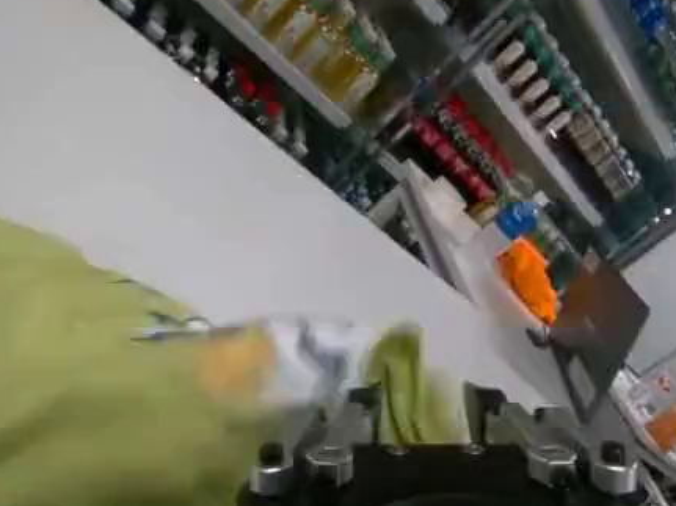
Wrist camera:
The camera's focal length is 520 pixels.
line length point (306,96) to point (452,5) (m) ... 0.43
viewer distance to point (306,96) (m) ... 1.32
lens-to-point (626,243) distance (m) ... 1.71
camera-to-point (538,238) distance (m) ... 1.80
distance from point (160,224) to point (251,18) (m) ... 0.99
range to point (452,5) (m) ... 1.30
